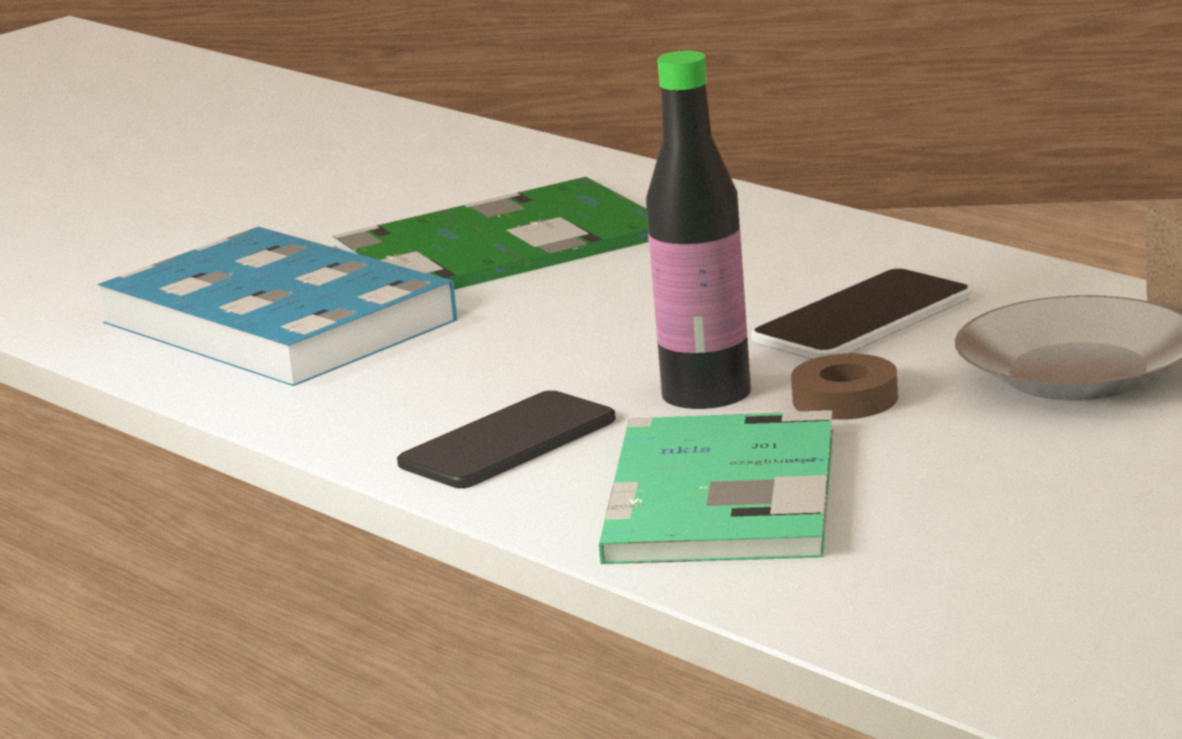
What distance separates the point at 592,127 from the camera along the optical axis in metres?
4.941

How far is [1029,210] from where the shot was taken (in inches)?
191.26

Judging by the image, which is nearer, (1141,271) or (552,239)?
(552,239)

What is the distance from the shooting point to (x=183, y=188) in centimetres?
260.3

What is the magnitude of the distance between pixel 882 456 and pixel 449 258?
1.666ft

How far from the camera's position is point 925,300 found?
2.187 meters

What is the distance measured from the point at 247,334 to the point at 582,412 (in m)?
0.274

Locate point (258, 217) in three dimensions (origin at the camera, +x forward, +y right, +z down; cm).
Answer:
(251.5, -26.8, -12.2)

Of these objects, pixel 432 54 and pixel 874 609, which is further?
pixel 432 54

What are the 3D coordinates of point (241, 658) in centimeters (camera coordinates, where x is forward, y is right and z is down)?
(361.4, -40.4, 33.4)

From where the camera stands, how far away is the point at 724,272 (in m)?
2.026

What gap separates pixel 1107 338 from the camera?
82.52 inches

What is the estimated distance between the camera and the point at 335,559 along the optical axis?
385.0cm

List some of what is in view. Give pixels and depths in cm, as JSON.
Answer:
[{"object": "book", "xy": [278, 304], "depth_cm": 222.4}, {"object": "plate", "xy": [1074, 345], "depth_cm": 209.6}]

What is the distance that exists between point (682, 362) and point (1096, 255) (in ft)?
8.824

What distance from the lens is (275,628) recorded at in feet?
12.073

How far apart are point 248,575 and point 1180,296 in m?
1.932

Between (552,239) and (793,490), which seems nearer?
(793,490)
